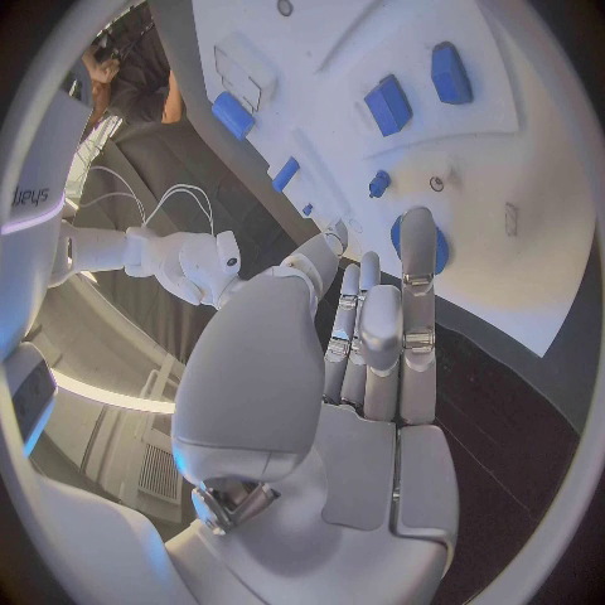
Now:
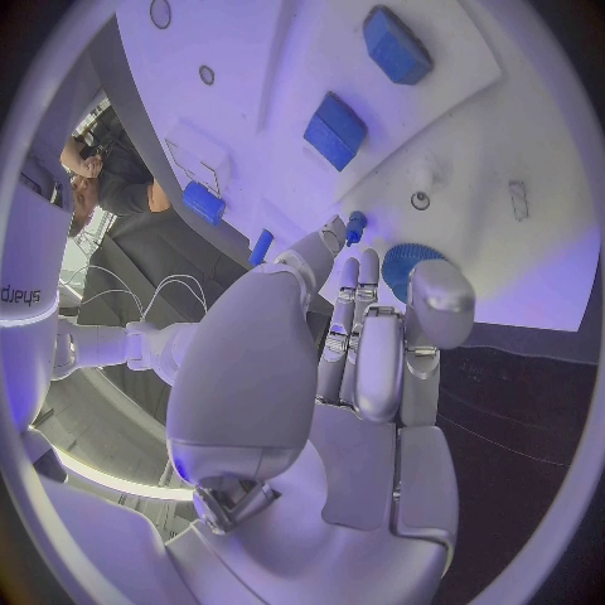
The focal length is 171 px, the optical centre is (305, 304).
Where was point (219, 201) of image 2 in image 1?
[251, 118]
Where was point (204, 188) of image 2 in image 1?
[238, 102]
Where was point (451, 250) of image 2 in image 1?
[452, 233]
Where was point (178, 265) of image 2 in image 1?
[181, 176]
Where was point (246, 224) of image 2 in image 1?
[271, 148]
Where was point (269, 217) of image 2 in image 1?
[299, 148]
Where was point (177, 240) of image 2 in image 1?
[183, 150]
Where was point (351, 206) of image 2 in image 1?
[381, 164]
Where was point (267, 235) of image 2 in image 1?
[294, 163]
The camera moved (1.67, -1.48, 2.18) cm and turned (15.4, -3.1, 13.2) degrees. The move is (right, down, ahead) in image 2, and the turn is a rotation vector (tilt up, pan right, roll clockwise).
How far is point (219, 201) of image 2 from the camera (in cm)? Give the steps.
Same point in image 1: (251, 118)
Lens distortion: too large to triangulate
Estimated depth ≈ 20.8 cm
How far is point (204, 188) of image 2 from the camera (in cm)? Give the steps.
Same point in image 1: (238, 102)
Lens distortion: too large to triangulate
Estimated depth ≈ 19.4 cm
